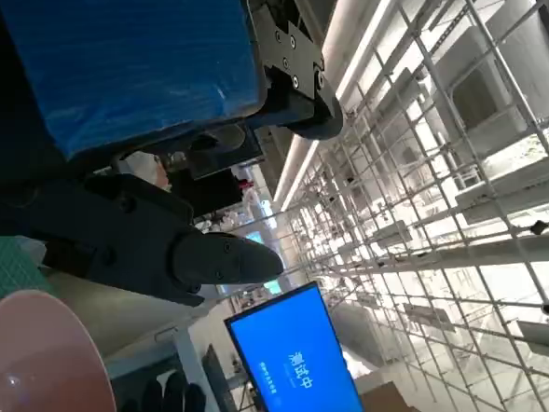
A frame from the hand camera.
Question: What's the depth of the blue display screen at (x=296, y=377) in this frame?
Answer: 117.5 cm

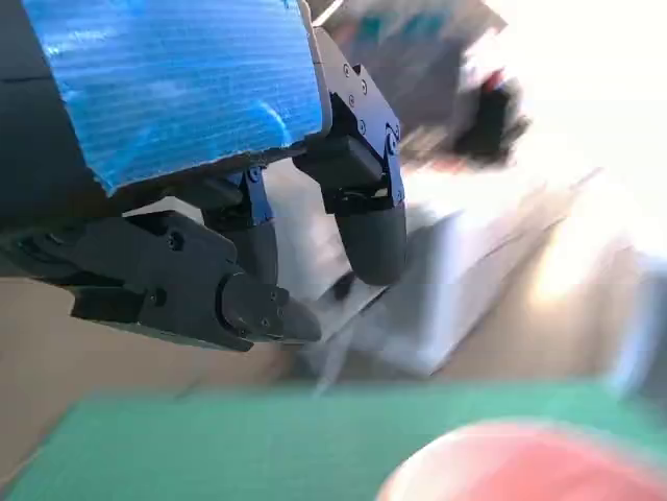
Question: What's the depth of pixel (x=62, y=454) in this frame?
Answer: 35.0 cm

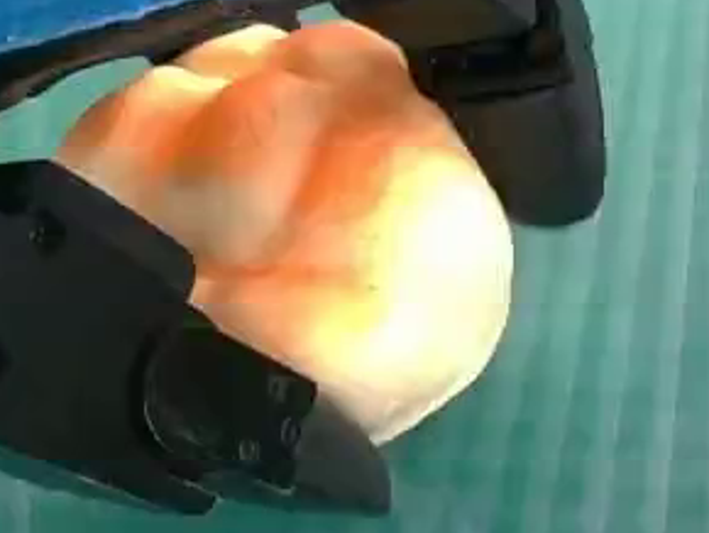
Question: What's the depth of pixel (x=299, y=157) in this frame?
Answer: 12.9 cm

